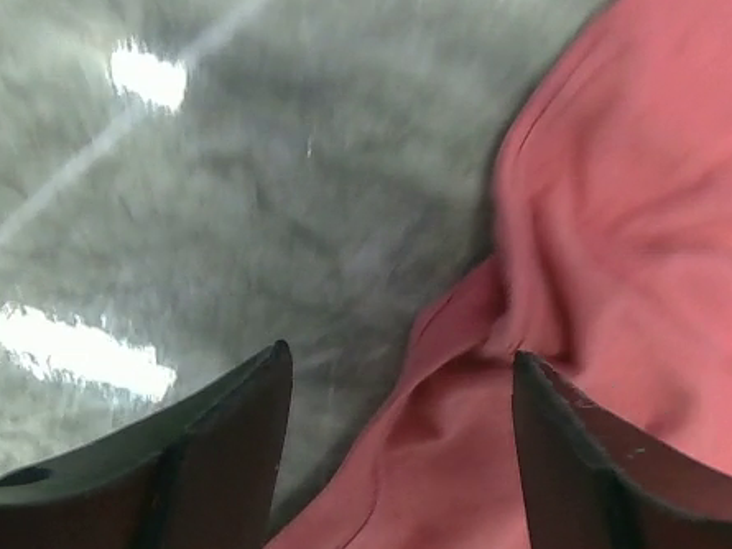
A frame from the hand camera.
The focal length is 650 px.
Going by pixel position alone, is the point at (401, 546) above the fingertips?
no

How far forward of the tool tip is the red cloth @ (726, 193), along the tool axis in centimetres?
8cm

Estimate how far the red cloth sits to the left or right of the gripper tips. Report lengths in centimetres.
10cm right

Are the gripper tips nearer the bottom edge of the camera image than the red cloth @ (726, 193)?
yes

